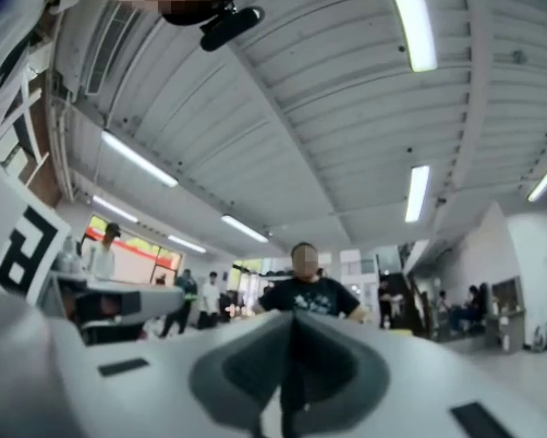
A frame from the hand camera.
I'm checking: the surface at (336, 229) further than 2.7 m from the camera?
yes
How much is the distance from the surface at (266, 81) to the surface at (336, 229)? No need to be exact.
3.1 m
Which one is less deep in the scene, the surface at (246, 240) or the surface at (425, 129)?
the surface at (425, 129)
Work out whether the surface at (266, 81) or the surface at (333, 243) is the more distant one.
the surface at (333, 243)
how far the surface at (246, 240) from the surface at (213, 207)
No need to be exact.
1.9 m
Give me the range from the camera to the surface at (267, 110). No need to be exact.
1.4 m
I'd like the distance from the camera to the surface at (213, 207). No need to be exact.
3.0 m
